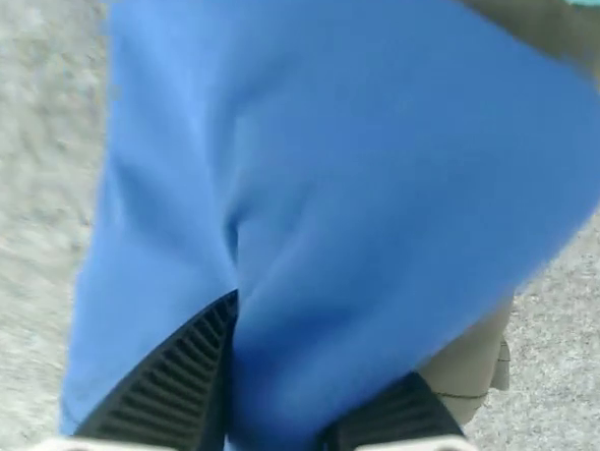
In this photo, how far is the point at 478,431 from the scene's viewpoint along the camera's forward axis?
0.245m

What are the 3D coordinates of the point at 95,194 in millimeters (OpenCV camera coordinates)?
(-91, -14, 208)

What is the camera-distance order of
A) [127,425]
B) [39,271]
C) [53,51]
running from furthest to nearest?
1. [39,271]
2. [53,51]
3. [127,425]

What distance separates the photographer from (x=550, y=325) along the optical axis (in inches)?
8.66

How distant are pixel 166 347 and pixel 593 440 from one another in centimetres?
24.8

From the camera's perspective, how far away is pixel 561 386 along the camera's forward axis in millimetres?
229

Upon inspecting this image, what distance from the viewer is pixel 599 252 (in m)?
0.206

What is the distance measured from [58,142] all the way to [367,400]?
17.5 cm

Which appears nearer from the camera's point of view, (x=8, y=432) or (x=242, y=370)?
(x=242, y=370)

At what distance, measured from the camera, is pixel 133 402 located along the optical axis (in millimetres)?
87

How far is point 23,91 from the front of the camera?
0.195 meters

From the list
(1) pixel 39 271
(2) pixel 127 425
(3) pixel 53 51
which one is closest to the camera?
(2) pixel 127 425

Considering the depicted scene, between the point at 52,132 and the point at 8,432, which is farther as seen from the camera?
the point at 8,432

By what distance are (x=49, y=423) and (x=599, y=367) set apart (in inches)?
11.56

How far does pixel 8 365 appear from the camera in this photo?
245mm

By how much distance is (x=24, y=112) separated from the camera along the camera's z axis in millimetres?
198

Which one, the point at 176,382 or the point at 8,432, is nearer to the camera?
the point at 176,382

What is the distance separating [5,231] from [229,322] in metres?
0.157

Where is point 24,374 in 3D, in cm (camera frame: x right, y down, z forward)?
(-14.6, 7.9, 24.7)

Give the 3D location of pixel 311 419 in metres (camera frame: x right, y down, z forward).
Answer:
(0.002, 0.041, 0.097)

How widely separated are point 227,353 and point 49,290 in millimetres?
159

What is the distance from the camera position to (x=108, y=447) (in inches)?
2.91

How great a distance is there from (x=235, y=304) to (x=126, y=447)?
5.3 cm
